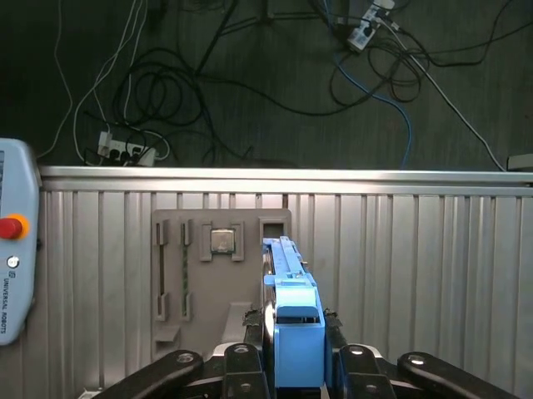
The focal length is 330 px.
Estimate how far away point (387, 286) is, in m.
0.503
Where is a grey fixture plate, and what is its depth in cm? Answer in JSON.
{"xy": [196, 283], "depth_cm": 49.0}
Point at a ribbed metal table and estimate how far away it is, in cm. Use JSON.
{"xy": [400, 266], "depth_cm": 50.1}
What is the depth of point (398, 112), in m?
1.330
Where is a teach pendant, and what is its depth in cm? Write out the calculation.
Pixel: (12, 241)
Endpoints: (20, 140), (20, 332)
Apparent span = 332 - 140 = 192 px
Real span ≈ 27.5 cm
Depth = focal length · real span / apparent span = 330 · 27.5 / 192 = 47.3 cm
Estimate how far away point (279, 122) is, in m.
1.325
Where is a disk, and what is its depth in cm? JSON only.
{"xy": [285, 275], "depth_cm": 16.2}
